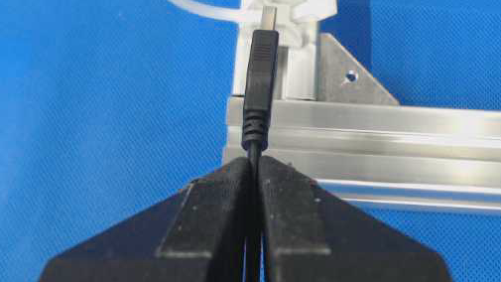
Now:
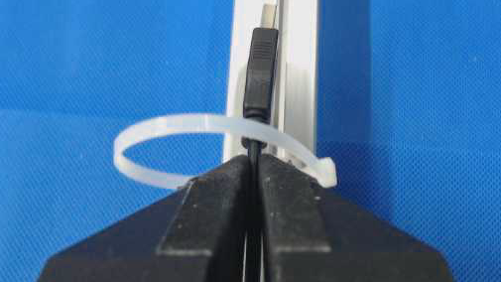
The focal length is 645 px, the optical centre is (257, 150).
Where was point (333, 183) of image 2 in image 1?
[335, 11]
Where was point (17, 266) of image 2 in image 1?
[67, 100]
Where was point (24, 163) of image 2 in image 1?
[72, 19]
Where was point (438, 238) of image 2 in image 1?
[427, 80]
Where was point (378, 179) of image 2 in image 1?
[377, 33]
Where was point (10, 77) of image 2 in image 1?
out of view
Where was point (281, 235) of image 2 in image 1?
on the gripper
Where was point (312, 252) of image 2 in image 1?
on the gripper
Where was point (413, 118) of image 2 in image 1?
out of view
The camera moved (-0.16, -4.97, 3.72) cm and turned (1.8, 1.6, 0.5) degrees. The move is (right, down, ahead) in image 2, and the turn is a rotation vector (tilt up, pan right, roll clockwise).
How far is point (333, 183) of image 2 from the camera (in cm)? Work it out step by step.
Same point in image 1: (335, 11)
Lens distortion: small
Without the rotation = (335, 11) rotated by (-1.8, -1.6, -0.5) degrees = (315, 32)
Parallax in y = 32 - 183 = -151 px
Pixels from centre = 32 - 150 = -118 px
Depth = (focal length · move down - pixels from centre · move ahead) / parallax = (645 · (-4.97) - (-118) · 3.72) / (-151) = (-3205.65 - (-438.96)) / (-151) = -2766.69 / (-151) = 18.3 cm
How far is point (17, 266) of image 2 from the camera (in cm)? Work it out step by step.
Same point in image 1: (67, 100)
Lens distortion: small
Without the rotation = (67, 100) rotated by (-1.8, -1.6, -0.5) degrees = (47, 122)
Parallax in y = 122 - 266 = -144 px
Pixels from centre = 122 - 150 = -28 px
Depth = (focal length · move down - pixels from centre · move ahead) / parallax = (645 · (-4.97) - (-28) · 3.72) / (-144) = (-3205.65 - (-104.16)) / (-144) = -3101.49 / (-144) = 21.5 cm
